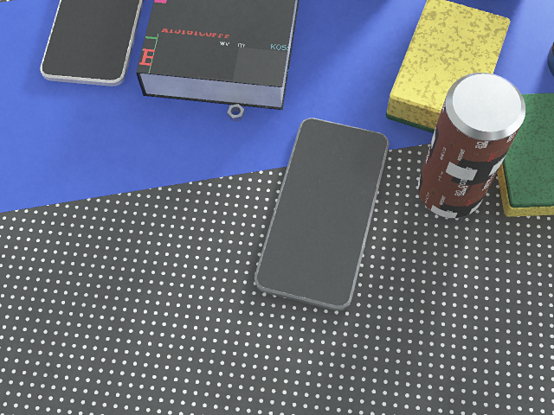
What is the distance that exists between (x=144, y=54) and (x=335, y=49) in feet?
0.558

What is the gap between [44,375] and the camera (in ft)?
1.891

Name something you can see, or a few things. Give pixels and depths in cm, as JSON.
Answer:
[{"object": "nut", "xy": [234, 109], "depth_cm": 66.6}, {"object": "sponge", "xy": [443, 59], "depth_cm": 64.5}]

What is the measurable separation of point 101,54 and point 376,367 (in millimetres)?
361

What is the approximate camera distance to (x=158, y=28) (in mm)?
663

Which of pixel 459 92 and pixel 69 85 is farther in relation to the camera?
pixel 69 85

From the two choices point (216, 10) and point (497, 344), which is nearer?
point (497, 344)

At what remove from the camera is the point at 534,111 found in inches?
25.01

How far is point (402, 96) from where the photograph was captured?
0.631 meters

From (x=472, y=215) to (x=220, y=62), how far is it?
243 mm

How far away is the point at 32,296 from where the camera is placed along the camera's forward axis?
602mm

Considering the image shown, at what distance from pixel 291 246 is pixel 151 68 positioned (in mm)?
192

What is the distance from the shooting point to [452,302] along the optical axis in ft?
1.948

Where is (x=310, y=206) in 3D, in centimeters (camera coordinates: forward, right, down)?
(62.1, 2.7, -0.1)

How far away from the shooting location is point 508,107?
20.06 inches

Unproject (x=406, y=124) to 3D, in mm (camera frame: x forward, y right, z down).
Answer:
(658, 110, -71)

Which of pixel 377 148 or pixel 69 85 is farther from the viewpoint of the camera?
pixel 69 85

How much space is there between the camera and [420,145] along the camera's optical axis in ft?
2.138
